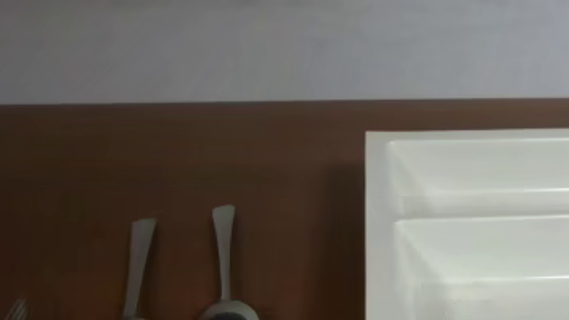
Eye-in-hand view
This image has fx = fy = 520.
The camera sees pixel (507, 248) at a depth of 326 mm.
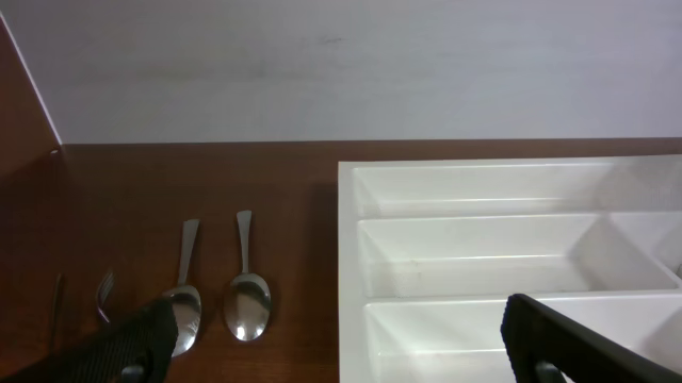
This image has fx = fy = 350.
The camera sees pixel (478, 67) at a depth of 561 mm.
